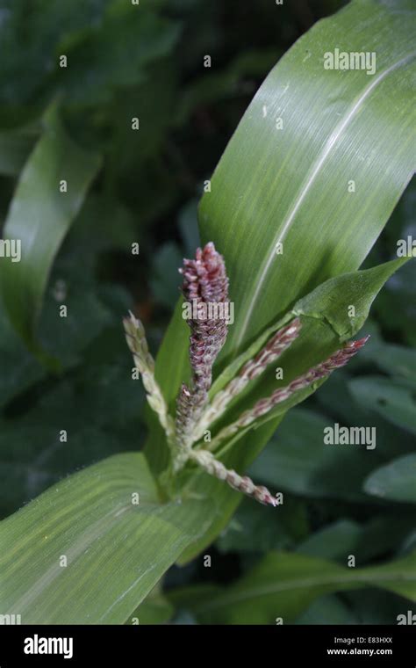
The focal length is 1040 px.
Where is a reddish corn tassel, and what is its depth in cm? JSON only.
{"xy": [201, 332], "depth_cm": 62.2}
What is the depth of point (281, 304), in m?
0.713
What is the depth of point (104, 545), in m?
0.675
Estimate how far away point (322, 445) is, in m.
0.919
